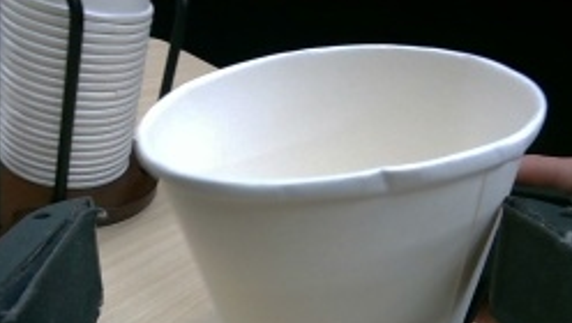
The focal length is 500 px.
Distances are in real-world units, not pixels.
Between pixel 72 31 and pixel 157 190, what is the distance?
127 millimetres

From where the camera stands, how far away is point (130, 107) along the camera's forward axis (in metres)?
0.275

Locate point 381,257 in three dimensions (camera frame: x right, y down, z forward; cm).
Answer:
(1.7, 1.7, 8.9)

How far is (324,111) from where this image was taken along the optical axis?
5.43 inches

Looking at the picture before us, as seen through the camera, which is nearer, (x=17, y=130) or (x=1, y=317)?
(x=1, y=317)

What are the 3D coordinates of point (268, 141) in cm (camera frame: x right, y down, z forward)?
(-0.5, -0.5, 13.4)

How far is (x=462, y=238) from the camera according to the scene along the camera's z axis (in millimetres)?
95

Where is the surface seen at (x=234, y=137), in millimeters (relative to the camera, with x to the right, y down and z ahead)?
(-13, -6, 128)

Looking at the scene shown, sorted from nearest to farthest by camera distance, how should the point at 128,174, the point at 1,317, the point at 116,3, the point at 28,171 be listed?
the point at 1,317
the point at 116,3
the point at 28,171
the point at 128,174

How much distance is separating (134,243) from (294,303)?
0.192 metres

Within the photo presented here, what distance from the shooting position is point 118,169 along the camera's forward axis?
0.951ft

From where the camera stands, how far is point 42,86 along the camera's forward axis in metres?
0.240

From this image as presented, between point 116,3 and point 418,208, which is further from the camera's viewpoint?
point 116,3

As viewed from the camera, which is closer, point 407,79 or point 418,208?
point 418,208

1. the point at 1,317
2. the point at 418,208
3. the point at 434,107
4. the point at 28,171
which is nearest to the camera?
the point at 1,317

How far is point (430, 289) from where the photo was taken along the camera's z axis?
98 millimetres

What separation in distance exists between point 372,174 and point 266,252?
0.077ft

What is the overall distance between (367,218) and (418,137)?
0.055 m

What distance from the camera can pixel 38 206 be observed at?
0.818 feet

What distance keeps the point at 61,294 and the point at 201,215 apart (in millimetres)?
26

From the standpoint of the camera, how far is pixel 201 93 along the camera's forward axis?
0.400ft

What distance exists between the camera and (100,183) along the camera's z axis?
11.07 inches

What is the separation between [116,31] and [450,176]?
202 mm
